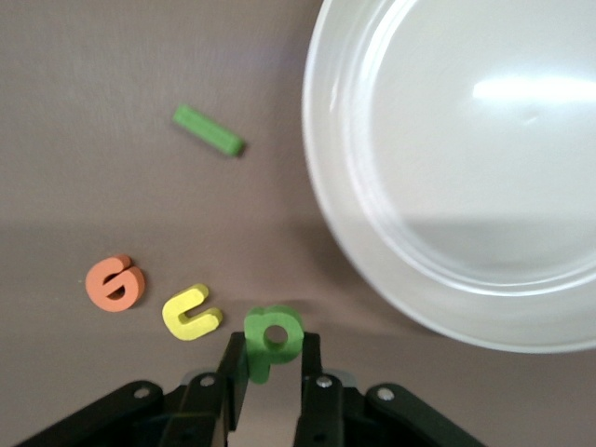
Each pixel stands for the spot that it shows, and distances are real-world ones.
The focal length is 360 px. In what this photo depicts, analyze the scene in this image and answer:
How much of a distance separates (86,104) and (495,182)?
0.190 meters

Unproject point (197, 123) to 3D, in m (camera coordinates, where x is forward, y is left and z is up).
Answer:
(0.159, 0.045, 0.045)

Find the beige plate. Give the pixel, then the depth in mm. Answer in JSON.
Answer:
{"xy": [372, 232], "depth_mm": 155}

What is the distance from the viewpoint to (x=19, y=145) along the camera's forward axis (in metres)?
0.168

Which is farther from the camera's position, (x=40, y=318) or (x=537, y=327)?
(x=40, y=318)

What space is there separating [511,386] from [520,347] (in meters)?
0.046

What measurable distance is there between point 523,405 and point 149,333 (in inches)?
7.70

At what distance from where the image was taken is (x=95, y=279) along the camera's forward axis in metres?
0.172

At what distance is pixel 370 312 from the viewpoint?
17.7 centimetres

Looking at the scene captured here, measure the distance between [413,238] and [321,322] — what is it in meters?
0.061

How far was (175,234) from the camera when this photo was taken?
0.174 m

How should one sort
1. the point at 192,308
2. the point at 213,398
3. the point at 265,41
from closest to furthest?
1. the point at 213,398
2. the point at 265,41
3. the point at 192,308

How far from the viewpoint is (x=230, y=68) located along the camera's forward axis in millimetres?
161

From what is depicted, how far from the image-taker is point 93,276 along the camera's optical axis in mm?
171

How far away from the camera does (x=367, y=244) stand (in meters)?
0.150

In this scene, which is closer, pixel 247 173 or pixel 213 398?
pixel 213 398

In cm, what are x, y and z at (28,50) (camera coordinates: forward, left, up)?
(16.1, 12.3, 7.9)

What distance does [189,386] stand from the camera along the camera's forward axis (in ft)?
0.383
